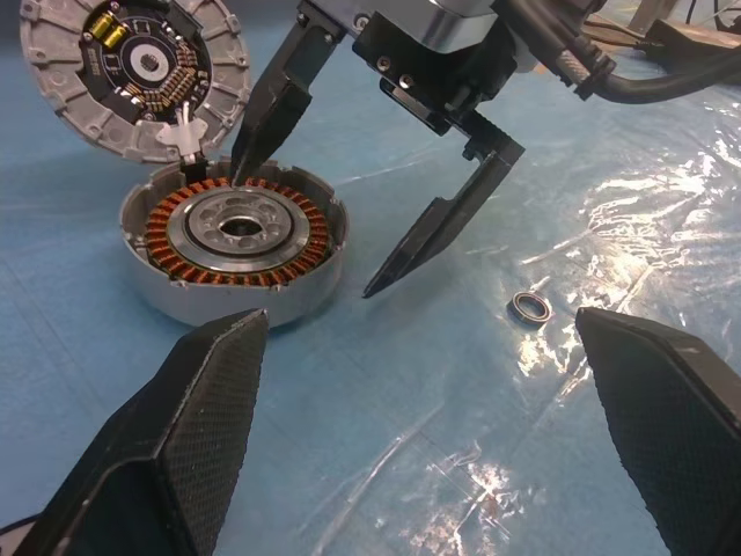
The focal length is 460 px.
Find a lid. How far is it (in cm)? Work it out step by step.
Location: (147, 75)
Endpoints: (37, 81), (249, 81)
Apparent span = 249 − 37 = 212 px
Actual span ≈ 8.8 cm
Depth = focal length × actual span ÷ apparent span = 460 × 8.8 ÷ 212 = 19.1 cm
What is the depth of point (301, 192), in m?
0.23
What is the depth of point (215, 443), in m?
0.07
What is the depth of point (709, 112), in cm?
55.0
